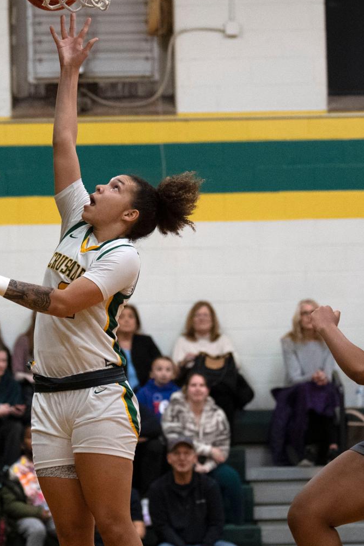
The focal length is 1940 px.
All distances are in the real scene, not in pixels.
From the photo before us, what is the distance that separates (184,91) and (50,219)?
1725 millimetres

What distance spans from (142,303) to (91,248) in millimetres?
10377

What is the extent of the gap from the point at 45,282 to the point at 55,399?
0.53 m

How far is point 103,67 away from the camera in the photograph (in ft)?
59.9

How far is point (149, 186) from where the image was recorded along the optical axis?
25.5 ft

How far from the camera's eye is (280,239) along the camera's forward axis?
705 inches

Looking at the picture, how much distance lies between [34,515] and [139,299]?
13.0 ft

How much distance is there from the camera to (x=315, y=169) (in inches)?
710

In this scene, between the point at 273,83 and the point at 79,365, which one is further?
the point at 273,83

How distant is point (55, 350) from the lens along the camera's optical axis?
7.26 m

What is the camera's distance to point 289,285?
17.8 metres

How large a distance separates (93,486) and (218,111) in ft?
36.9

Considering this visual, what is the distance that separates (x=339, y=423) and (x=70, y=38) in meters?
8.50

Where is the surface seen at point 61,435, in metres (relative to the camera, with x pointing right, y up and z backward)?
(-0.45, -0.60, -7.20)

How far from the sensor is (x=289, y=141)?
18.0m

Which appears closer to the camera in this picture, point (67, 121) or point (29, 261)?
point (67, 121)

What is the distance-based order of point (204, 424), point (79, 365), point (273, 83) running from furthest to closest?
point (273, 83)
point (204, 424)
point (79, 365)

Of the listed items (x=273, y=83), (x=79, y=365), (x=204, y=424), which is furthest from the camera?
(x=273, y=83)

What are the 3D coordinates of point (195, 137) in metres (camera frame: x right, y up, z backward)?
(0.13, 1.26, -18.01)

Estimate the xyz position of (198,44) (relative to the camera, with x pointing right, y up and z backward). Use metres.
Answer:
(0.15, 2.12, -17.98)

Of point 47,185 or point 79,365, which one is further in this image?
point 47,185

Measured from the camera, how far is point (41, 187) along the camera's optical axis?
17850 millimetres

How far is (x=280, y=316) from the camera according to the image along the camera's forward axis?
58.5 feet
